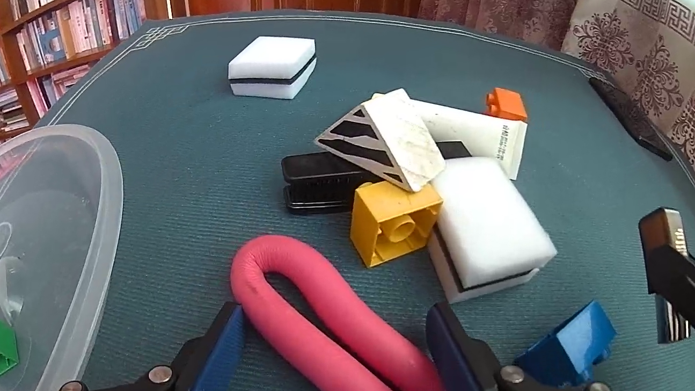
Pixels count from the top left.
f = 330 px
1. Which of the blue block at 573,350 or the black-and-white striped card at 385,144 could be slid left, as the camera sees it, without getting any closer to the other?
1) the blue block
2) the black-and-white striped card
2
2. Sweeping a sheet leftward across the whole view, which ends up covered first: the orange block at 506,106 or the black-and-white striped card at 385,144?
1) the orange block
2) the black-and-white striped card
1
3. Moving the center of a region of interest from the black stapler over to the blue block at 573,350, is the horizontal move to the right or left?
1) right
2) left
1
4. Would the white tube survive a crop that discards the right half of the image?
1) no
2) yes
1
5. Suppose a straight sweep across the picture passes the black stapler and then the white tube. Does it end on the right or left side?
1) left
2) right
2
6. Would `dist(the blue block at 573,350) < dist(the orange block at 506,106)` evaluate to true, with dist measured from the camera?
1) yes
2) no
1
